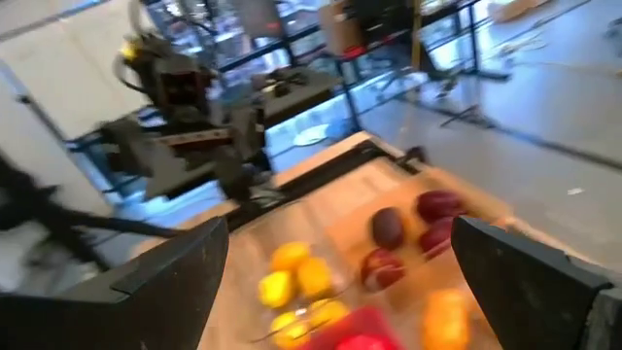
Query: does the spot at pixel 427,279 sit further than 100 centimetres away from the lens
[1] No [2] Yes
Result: 1
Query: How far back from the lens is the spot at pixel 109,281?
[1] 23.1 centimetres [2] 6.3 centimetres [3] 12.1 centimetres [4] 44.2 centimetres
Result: 2
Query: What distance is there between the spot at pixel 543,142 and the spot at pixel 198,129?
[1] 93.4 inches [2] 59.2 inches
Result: 1
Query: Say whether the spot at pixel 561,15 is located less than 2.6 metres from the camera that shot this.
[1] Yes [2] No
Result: 2
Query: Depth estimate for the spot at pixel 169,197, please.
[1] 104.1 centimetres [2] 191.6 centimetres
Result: 1
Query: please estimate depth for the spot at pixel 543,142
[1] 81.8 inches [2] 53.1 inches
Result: 1
